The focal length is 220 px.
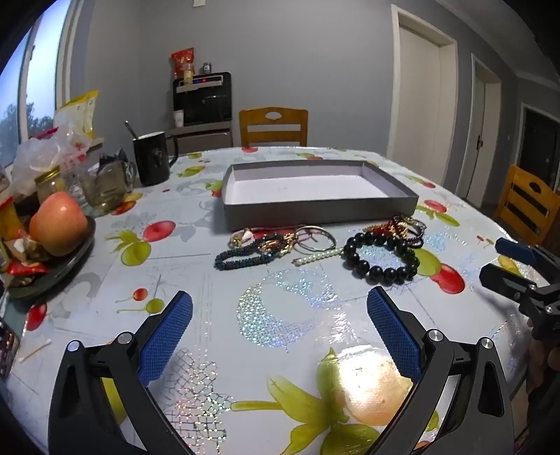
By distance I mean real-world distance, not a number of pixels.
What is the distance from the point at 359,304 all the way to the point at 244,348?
0.104 metres

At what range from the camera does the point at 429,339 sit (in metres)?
0.060

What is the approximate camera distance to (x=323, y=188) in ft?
1.266

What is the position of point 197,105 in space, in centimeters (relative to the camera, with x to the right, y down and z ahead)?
(-53.3, -80.8, 113.8)

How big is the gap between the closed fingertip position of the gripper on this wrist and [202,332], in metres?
0.077

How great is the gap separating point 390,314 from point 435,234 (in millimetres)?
261

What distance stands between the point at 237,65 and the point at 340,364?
5.218ft

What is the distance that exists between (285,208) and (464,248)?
0.274m

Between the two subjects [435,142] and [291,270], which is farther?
[435,142]

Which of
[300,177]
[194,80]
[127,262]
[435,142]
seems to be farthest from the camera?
[435,142]

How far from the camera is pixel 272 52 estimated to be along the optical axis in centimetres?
108.8

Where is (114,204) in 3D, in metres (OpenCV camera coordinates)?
(-0.327, -0.054, 0.329)

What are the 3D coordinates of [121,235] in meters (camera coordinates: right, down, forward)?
(-0.239, 0.005, 0.259)

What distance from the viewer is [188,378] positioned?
0.113 metres

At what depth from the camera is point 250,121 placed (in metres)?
1.144

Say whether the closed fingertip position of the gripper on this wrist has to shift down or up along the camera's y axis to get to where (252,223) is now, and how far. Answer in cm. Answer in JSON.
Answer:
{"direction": "up", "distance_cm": 4.5}

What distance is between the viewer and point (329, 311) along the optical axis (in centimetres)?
16.8

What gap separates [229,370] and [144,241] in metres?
0.210

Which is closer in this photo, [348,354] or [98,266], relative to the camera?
[348,354]

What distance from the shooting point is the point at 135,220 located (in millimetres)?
294

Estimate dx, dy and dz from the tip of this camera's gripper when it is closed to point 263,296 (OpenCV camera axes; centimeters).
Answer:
(-1.5, 2.2, 5.2)

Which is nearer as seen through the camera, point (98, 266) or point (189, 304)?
point (189, 304)

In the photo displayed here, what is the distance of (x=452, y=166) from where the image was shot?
1.773 metres

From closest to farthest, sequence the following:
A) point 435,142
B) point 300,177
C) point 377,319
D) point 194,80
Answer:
point 377,319 < point 300,177 < point 194,80 < point 435,142

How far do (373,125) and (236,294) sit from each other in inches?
69.55

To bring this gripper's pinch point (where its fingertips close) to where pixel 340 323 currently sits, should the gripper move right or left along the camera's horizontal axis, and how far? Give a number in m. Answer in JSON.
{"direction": "right", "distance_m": 0.048}

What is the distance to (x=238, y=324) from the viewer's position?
15.7 cm
